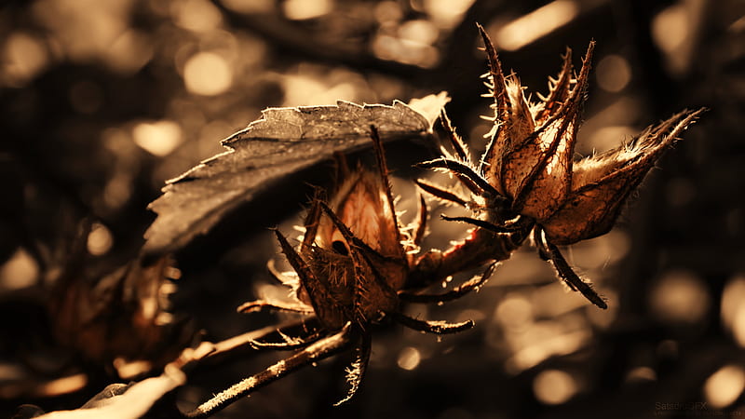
Tell me if the dried seed pod at (541, 174) is nearer to the camera than 6cm. Reply YES or NO.
Answer: NO.
distance camera the spot at pixel (318, 276)
Measure in cm.
Answer: Around 11.8cm.
Work out which of the spot at pixel (317, 244) and the spot at pixel (92, 339) is closer to the camera.
Answer: The spot at pixel (317, 244).
